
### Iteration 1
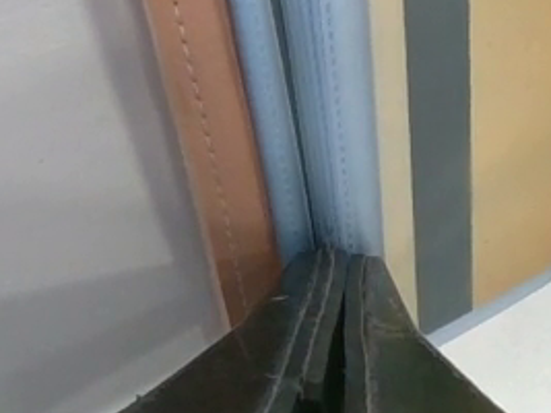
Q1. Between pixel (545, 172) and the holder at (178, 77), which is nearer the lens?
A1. the holder at (178, 77)

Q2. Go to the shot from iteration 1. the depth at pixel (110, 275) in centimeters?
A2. roughly 14.4 centimeters

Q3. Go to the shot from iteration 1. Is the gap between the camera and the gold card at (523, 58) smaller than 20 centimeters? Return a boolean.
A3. true


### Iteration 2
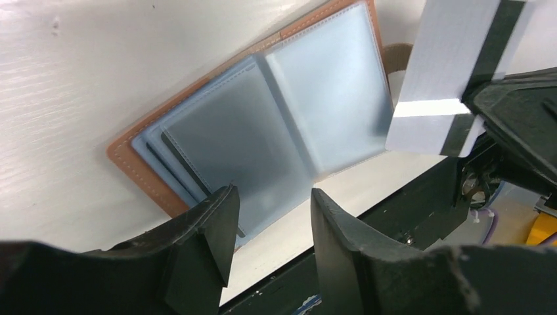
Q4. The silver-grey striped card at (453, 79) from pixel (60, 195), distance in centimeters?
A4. roughly 20.3 centimeters


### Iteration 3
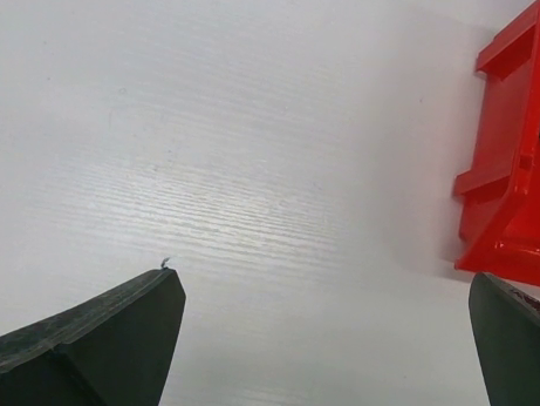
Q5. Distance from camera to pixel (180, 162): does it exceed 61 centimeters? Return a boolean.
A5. false

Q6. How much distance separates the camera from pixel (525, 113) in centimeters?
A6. roughly 25.3 centimeters

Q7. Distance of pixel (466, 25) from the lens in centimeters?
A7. roughly 34.2 centimeters


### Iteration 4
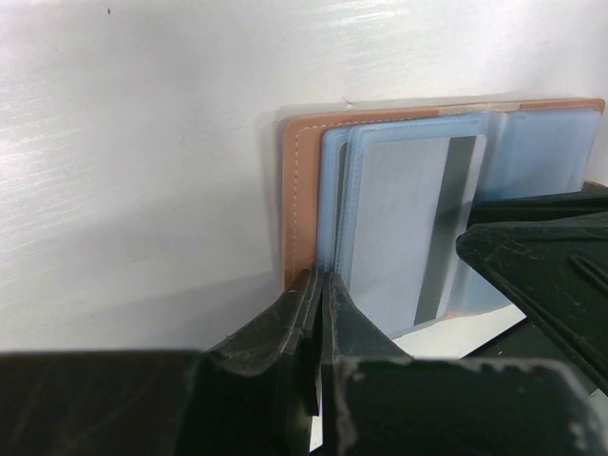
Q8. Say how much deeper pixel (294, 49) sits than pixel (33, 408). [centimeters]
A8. roughly 8.9 centimeters


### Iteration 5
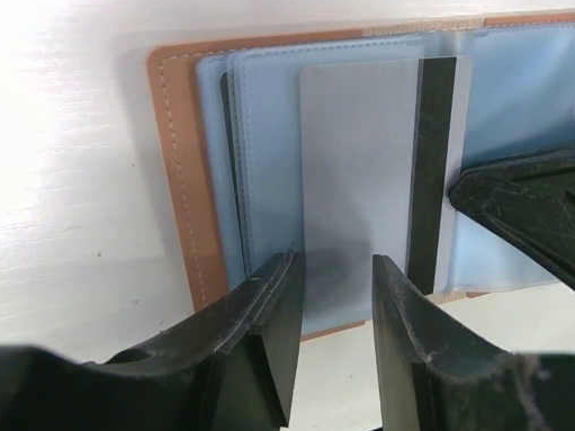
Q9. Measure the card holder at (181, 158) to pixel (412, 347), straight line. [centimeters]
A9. roughly 8.9 centimeters

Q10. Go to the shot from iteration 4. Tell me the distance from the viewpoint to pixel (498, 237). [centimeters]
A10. roughly 13.6 centimeters

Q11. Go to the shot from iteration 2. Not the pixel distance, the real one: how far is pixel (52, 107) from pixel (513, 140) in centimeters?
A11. roughly 22.5 centimeters

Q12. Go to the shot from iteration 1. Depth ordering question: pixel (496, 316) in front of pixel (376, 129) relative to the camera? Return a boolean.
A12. false

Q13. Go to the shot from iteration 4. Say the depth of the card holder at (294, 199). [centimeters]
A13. roughly 13.6 centimeters

